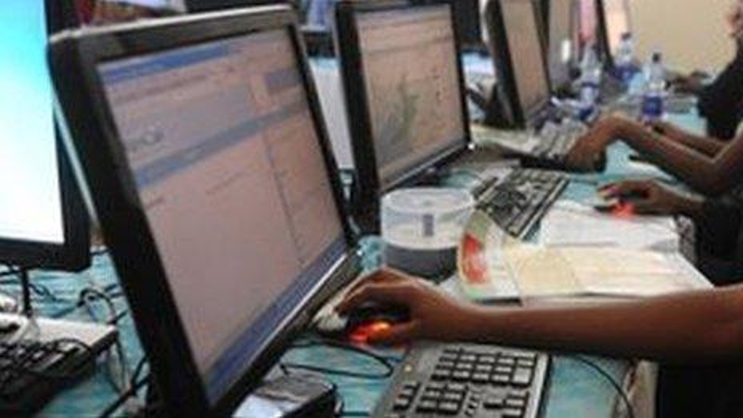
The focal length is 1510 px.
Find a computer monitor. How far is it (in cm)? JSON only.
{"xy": [208, 189], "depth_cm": 129.7}
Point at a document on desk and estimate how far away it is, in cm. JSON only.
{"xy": [564, 269], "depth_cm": 180.6}
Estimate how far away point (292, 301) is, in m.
1.441
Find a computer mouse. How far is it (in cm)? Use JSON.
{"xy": [362, 321], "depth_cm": 162.4}
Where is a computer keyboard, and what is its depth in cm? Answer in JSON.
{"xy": [521, 199], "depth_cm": 222.9}
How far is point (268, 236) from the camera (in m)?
1.406
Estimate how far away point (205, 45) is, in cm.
131.9
